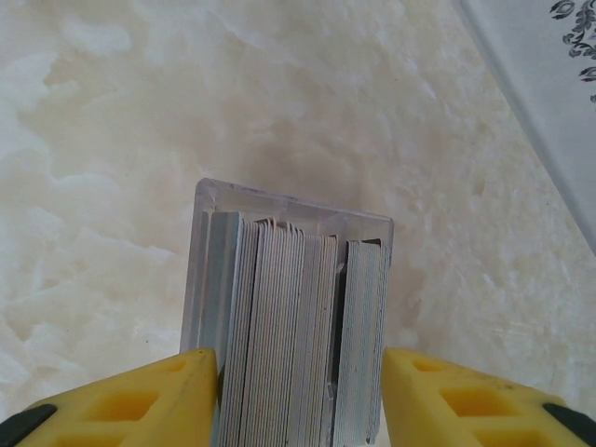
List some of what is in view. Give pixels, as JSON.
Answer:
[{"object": "clear case", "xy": [279, 200]}]

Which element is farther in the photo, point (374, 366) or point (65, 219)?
point (65, 219)

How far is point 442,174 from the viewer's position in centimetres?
26.3

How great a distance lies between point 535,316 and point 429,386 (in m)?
0.32

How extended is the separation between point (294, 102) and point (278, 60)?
24 millimetres

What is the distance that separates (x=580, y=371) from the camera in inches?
14.11

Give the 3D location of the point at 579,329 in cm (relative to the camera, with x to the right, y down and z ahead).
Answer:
(27.9, 10.1, 35.9)

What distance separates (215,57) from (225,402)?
159 mm

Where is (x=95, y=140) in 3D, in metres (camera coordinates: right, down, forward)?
(-0.087, -0.037, 0.155)

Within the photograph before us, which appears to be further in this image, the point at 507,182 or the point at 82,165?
the point at 507,182

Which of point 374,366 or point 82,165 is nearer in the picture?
point 374,366

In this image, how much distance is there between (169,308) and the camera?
0.17 metres

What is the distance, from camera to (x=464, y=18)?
0.28m

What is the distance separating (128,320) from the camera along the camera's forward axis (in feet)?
0.53

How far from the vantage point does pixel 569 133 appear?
334 mm

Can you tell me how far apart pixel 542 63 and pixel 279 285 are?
0.33 meters

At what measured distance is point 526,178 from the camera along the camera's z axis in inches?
12.51

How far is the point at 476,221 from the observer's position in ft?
0.92
